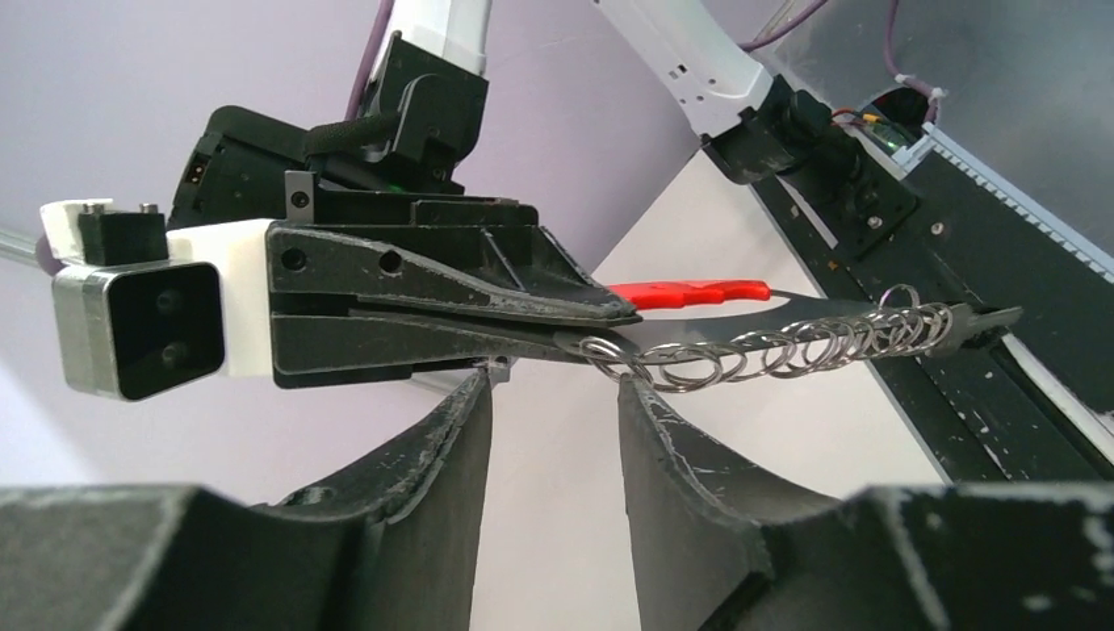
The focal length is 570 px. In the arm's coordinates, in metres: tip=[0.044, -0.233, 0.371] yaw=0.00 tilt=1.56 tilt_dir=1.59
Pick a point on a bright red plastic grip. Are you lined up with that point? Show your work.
Bright red plastic grip: pixel (666, 295)
Going straight down, the gripper lands at: (1093, 578)
Error right in the image ≈ -0.013 m
Error up in the image ≈ 0.071 m
Image right, in the arm's axes = (cos(yaw), sin(yaw)) = (cos(0.00), sin(0.00)) = (1.000, 0.000)
Image up, in the arm's axes = (-sin(yaw), cos(yaw)) = (0.000, 1.000)
Move = error right × image right + error up × image up = -0.013 × (1.000, 0.000) + 0.071 × (0.000, 1.000) = (-0.013, 0.071) m
New position = tip + move = (0.044, -0.233) + (-0.013, 0.071) = (0.031, -0.162) m
Distance to move = √((-0.013)² + 0.071²) = 0.072 m
Lined up (within 0.02 m)? 0.072 ≥ 0.02, so no
